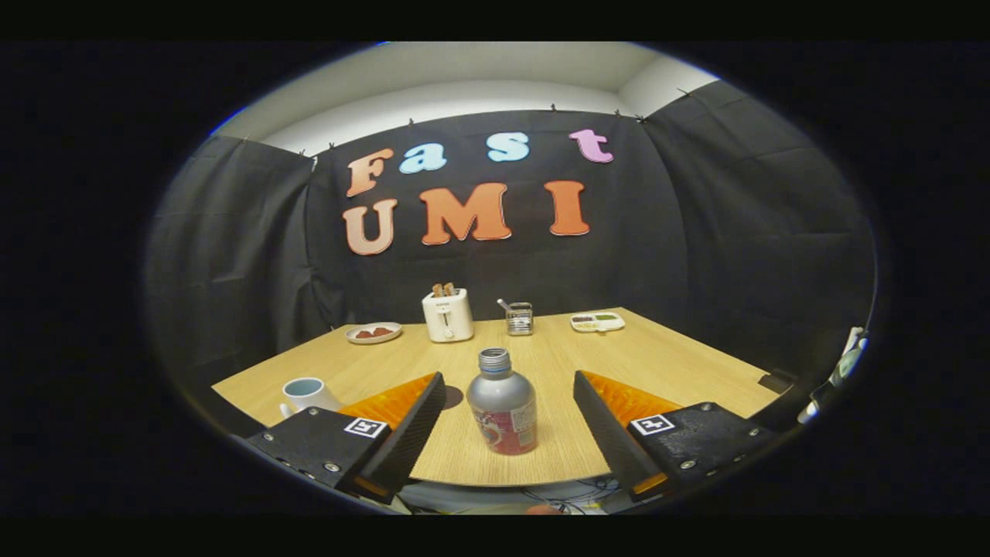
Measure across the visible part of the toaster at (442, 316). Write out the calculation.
Actual span ≈ 13.5 cm
Edges: (425, 320), (470, 312)
Span in the image = √((470 - 425)² + (320 - 312)²) = 46 px
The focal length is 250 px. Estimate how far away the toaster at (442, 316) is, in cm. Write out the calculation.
Distance from the camera = focal length × actual span / span in the image = 250 × 13.5 / 46 = 73.4 cm
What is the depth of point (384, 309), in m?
1.02
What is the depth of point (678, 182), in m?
0.80
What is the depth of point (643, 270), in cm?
89.6
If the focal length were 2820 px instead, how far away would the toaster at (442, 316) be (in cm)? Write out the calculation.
Distance from the camera = focal length × actual span / span in the image = 2820 × 13.5 / 46 = 827.6 cm
